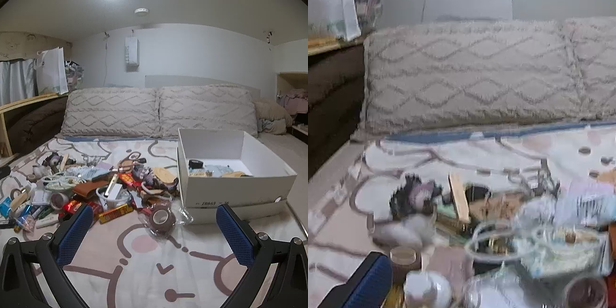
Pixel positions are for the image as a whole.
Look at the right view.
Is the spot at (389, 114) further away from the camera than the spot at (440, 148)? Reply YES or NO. YES
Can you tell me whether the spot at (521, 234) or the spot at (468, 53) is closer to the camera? spot at (521, 234)
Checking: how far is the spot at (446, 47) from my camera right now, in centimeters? 81.0
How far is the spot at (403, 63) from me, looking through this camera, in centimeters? 80.3
